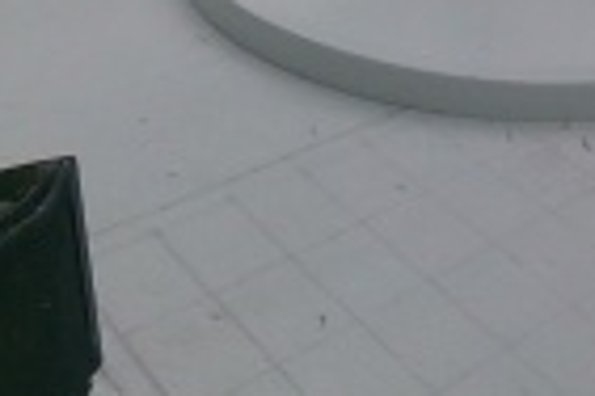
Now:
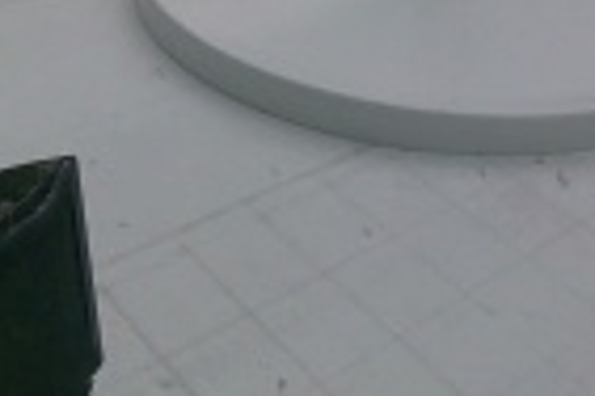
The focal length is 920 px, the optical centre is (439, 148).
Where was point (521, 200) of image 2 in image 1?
[546, 161]
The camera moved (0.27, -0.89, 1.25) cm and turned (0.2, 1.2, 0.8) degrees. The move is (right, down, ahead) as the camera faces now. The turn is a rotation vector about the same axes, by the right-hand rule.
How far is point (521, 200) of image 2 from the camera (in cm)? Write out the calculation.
Same point in image 1: (546, 161)
Lens distortion: small
Without the rotation = (546, 161) rotated by (-0.2, -1.2, -0.8) degrees = (527, 163)
Shift in y = 163 - 200 = -37 px
Pixels from centre = 163 - 148 = 15 px
Depth = (focal length * move down - pixels from centre * move ahead) / shift = (920 * (-0.89) - 15 * 1.25) / (-37) = (-818.8 - 18.75) / (-37) = -837.55 / (-37) = 22.6 cm
